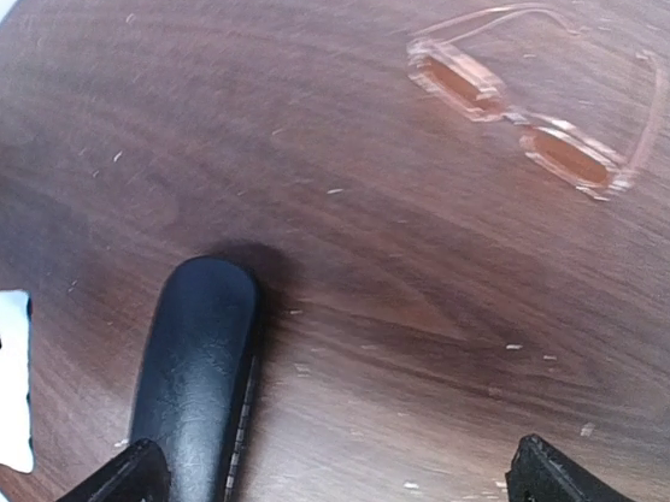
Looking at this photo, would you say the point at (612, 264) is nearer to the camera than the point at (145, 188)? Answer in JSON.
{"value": true}
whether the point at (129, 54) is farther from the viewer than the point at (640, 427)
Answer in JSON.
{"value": true}
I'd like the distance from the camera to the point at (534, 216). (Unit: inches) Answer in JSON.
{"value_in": 8.4}
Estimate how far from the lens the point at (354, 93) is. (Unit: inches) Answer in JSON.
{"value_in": 9.6}
